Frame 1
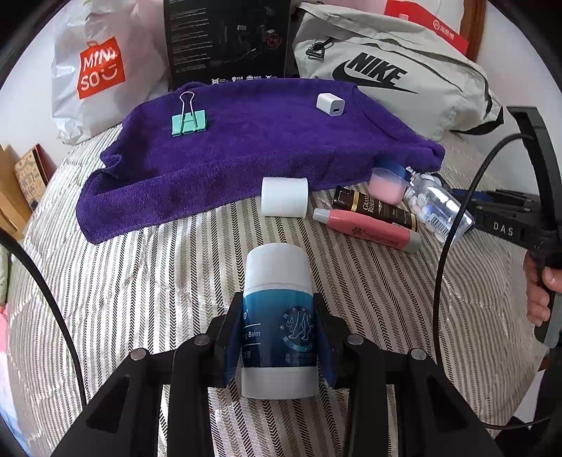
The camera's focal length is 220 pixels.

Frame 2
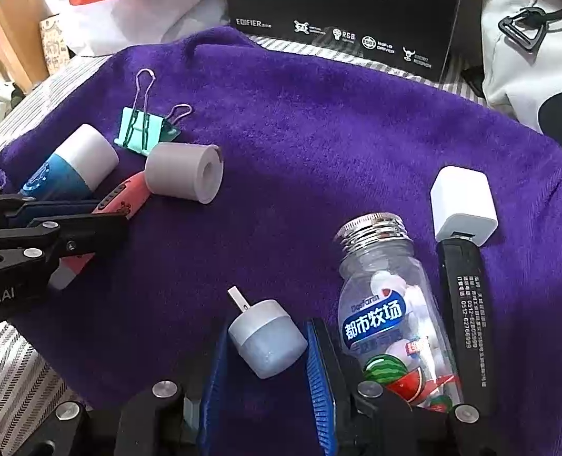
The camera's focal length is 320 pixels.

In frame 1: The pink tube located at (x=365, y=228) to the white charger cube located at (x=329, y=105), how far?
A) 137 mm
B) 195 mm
B) 195 mm
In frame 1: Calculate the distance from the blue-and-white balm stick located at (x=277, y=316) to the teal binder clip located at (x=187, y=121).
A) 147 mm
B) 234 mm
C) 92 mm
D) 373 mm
B) 234 mm
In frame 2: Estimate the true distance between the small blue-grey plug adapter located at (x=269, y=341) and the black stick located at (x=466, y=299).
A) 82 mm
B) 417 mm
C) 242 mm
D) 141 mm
A) 82 mm
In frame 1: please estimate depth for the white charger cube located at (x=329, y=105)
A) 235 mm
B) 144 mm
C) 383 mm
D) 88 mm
A) 235 mm
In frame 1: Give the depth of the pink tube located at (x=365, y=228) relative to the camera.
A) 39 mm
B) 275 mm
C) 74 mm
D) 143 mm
D) 143 mm
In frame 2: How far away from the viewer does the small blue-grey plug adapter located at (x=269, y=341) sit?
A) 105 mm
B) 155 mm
A) 105 mm
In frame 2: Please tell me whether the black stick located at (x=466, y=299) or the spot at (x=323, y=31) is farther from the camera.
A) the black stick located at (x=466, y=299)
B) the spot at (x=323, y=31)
B) the spot at (x=323, y=31)
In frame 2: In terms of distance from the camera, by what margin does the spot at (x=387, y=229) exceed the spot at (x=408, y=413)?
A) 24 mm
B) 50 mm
B) 50 mm
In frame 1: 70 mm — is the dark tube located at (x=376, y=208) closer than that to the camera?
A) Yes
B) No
B) No
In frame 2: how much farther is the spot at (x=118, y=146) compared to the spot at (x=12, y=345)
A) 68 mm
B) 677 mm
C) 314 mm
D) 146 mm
A) 68 mm
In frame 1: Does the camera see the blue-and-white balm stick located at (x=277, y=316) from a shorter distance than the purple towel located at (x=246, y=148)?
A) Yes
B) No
A) Yes
